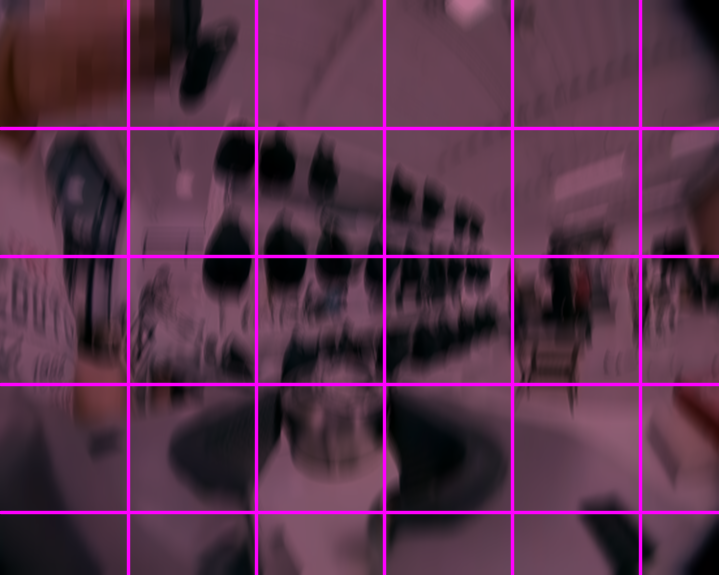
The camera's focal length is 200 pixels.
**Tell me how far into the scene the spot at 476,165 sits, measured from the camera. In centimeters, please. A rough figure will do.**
247

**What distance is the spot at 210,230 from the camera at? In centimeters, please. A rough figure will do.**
51

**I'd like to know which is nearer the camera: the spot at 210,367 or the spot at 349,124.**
spot at 210,367

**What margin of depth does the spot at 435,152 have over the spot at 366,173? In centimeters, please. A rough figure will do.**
117

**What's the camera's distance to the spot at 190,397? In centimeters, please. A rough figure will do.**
13

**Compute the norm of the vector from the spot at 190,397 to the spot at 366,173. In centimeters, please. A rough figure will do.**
123

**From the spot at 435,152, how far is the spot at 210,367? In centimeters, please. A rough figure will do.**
301

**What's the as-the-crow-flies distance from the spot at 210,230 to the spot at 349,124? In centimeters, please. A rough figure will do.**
199

